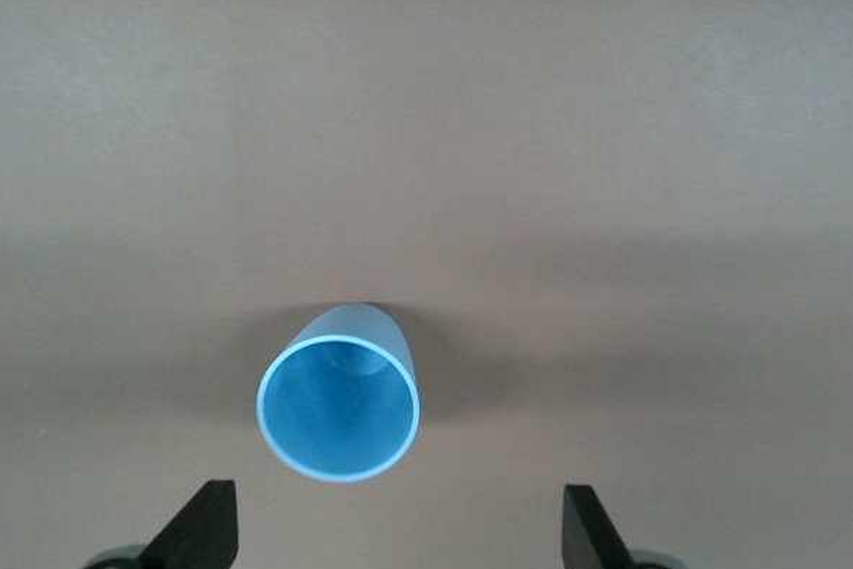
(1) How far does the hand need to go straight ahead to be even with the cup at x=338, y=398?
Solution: approximately 182mm
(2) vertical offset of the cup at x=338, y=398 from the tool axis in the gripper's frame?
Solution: 27mm down
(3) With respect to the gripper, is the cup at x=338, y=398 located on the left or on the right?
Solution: left
